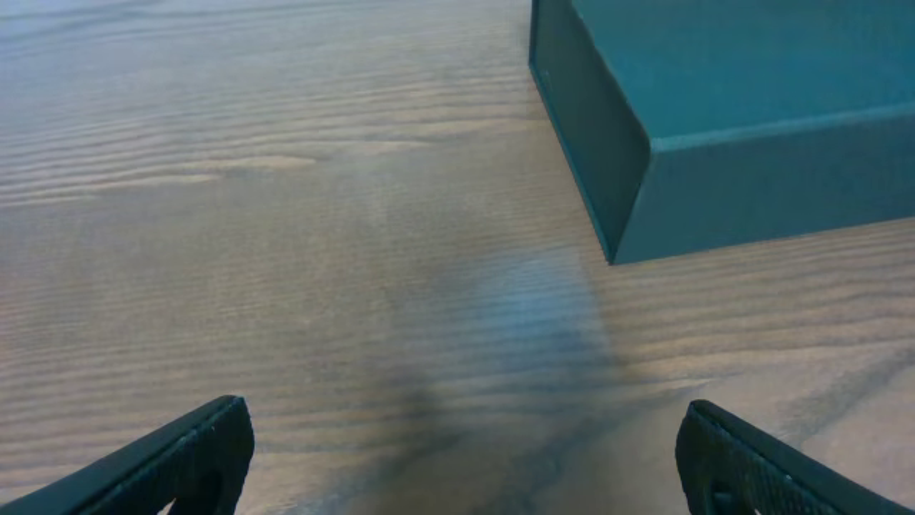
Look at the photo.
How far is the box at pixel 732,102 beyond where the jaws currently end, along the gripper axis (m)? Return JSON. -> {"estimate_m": 0.122}
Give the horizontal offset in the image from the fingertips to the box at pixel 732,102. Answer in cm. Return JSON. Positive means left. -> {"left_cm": -10.9}
